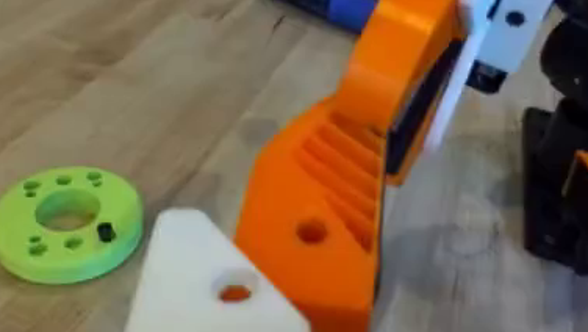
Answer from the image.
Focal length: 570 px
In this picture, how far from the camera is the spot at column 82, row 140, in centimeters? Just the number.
44.3
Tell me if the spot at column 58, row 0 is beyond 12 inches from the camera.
Yes
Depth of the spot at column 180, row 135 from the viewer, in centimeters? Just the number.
46.4
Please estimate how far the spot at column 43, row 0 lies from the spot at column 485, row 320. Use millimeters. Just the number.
546
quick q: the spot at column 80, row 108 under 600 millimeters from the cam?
Yes
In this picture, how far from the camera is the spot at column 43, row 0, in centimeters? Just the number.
61.8
